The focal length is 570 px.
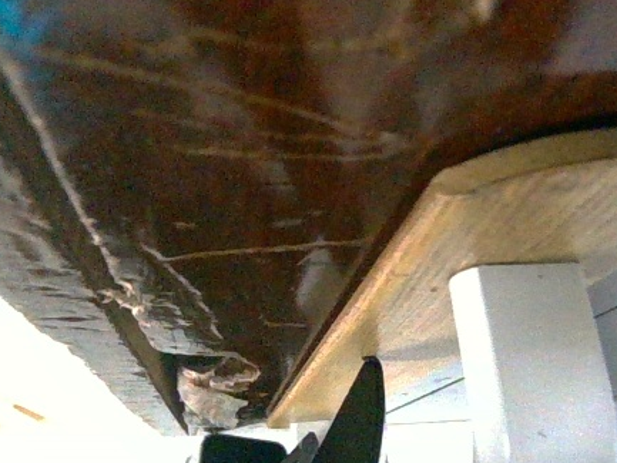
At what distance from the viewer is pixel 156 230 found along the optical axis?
61 mm

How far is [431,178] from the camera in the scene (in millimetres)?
50

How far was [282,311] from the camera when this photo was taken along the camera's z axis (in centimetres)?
8.5

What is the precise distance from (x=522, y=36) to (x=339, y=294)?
49 millimetres

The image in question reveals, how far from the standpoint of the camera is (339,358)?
0.321 feet

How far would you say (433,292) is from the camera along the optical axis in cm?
6.7

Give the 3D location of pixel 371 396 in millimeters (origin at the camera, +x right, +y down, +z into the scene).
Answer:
(9, 25, 84)

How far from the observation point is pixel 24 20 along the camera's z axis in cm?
3.5

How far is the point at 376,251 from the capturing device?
0.211 feet

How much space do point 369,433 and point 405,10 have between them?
6.0 cm

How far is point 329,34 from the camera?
0.115 ft

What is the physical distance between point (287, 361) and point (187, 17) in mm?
89

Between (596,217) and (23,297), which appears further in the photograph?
(23,297)

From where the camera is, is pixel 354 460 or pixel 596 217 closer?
pixel 596 217

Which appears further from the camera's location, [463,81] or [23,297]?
[23,297]

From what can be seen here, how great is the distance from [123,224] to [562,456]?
0.164 ft

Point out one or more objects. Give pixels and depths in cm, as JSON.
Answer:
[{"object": "handle post", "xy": [536, 408], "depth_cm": 5.5}]

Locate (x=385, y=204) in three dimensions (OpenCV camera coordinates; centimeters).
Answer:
(0.7, -0.3, 5.4)
